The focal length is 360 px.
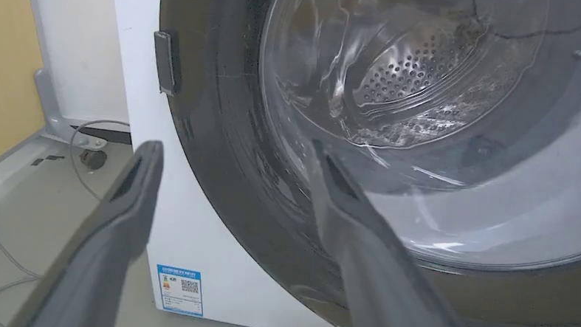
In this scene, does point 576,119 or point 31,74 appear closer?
point 576,119

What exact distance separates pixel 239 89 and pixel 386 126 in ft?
0.59

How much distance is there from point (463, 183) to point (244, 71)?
0.898 ft

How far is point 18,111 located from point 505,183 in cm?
104.7

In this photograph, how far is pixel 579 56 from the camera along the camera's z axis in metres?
0.35

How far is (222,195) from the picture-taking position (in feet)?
1.31

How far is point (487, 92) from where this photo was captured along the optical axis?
40.5 cm

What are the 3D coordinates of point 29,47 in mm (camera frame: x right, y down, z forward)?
(-688, -303, 837)

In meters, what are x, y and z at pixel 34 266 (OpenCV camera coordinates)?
(-0.510, 0.210, 0.668)

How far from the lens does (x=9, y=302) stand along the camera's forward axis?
0.60 m

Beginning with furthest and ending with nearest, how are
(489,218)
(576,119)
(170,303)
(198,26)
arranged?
1. (170,303)
2. (489,218)
3. (576,119)
4. (198,26)

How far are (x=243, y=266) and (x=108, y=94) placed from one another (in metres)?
0.74

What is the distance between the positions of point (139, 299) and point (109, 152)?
1.737 ft

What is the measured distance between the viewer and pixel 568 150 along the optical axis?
398mm

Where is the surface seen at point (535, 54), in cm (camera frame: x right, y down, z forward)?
(24.1, -10.8, 37.4)

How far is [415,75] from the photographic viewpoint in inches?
15.79

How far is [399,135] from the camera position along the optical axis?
0.43m

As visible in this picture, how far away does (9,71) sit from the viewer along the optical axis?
79.1 centimetres

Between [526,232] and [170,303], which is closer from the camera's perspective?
[526,232]

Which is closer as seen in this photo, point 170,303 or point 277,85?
point 277,85

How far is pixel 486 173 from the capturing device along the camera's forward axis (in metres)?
0.42

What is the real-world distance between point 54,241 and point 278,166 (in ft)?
2.00

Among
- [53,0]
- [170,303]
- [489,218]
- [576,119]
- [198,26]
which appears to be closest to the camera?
[198,26]
